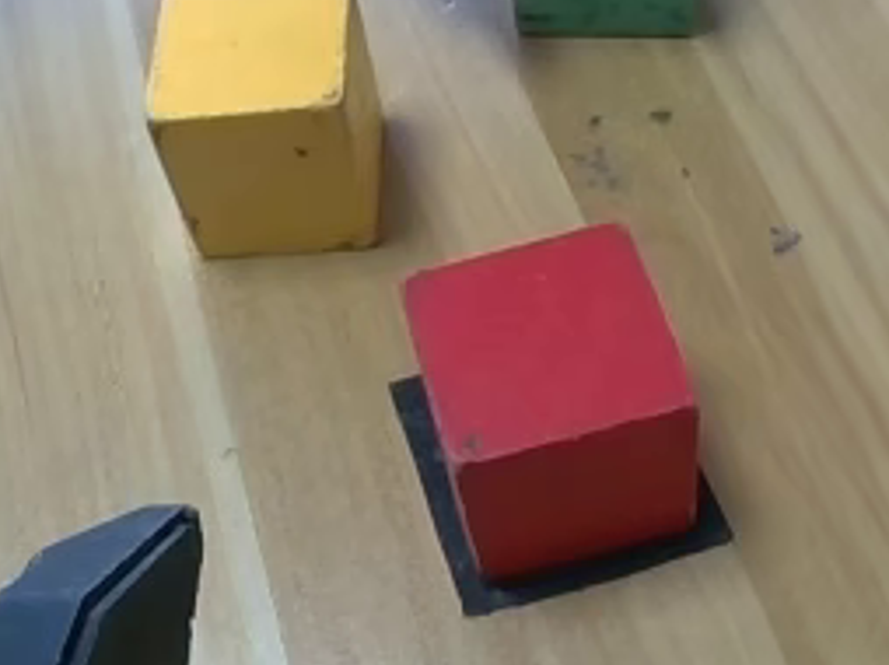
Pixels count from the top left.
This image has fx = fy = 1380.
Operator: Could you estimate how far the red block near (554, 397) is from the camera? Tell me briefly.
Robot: About 8.7 inches.
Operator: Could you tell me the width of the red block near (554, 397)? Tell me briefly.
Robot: That'd be about 1.6 inches.
